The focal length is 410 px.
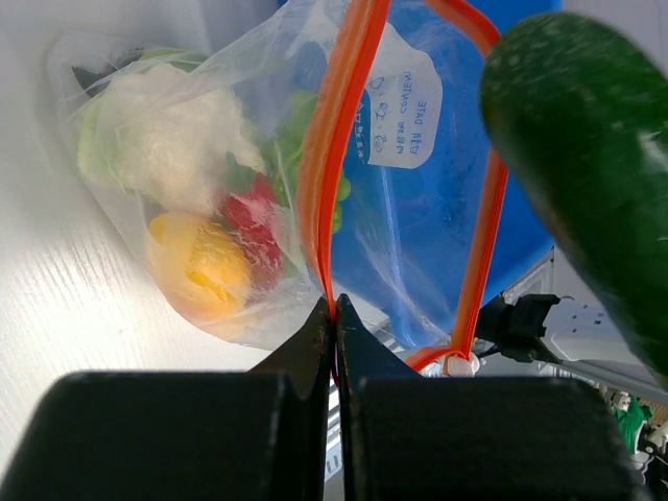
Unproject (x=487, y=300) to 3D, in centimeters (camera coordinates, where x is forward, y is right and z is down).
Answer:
(42.6, 16.4, 5.6)

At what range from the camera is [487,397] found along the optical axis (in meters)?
0.032

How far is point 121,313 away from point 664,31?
31.25 inches

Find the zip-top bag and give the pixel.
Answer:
(125, 63)

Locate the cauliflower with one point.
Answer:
(172,136)

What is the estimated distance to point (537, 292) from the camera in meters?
0.802

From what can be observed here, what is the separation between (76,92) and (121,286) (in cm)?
13.8

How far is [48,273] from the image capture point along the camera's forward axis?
0.272m

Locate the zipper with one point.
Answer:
[337,157]

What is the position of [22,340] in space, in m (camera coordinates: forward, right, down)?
(0.268, -0.209, 0.063)

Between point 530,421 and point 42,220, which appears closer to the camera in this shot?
point 530,421

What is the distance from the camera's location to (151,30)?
290 millimetres

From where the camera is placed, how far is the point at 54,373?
0.929 ft

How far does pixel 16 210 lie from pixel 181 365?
0.167 m

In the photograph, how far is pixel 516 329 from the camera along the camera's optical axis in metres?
0.543

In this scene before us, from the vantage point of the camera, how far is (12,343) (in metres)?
0.264

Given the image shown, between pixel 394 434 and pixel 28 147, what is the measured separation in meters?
0.309

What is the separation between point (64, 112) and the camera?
0.865 feet

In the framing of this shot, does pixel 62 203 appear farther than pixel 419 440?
Yes

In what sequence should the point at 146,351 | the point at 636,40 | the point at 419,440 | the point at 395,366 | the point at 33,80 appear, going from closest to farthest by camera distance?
the point at 419,440, the point at 395,366, the point at 33,80, the point at 146,351, the point at 636,40
